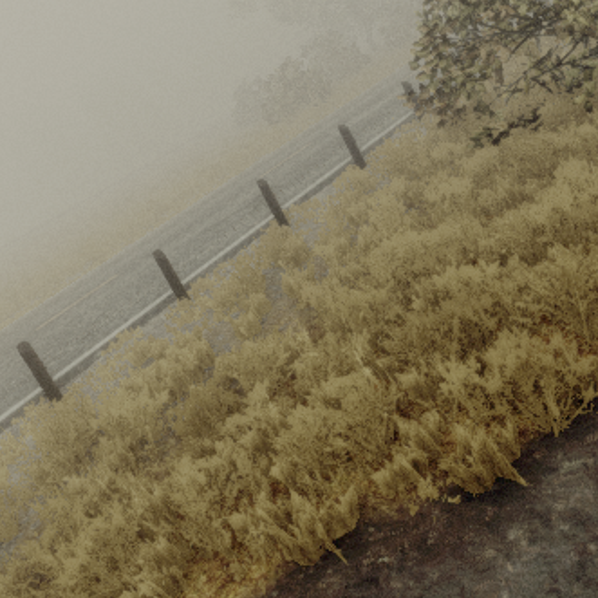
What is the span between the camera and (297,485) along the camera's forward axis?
461 cm

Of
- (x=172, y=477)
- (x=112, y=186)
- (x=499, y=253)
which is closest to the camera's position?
(x=172, y=477)

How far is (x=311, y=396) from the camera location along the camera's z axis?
218 inches

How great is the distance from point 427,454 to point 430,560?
0.67 metres

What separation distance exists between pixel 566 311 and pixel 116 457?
13.7 ft

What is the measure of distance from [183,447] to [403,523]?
2527 mm

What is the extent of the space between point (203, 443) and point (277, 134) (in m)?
19.7

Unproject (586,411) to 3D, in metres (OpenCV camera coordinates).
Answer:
(1.75, 0.65, 4.09)

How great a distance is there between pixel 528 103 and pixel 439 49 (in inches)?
89.0

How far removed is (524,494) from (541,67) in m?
7.10

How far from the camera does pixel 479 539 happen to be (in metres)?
3.83

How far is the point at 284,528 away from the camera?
448 centimetres

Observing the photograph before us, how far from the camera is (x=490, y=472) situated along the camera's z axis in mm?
4090

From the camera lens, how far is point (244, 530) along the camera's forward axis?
4460 millimetres

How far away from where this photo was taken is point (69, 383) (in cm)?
876

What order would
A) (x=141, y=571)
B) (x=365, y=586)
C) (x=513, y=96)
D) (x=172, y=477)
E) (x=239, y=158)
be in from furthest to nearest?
(x=239, y=158) > (x=513, y=96) > (x=172, y=477) > (x=141, y=571) > (x=365, y=586)

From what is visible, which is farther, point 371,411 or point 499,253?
point 499,253

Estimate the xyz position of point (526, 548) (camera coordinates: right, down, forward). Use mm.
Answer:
(1207, 1331, 3677)

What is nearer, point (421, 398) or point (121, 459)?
point (421, 398)

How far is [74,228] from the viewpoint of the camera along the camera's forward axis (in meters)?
32.0

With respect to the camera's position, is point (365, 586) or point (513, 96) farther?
point (513, 96)

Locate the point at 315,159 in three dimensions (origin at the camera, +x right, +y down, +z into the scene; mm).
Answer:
(362, -3615, 14693)
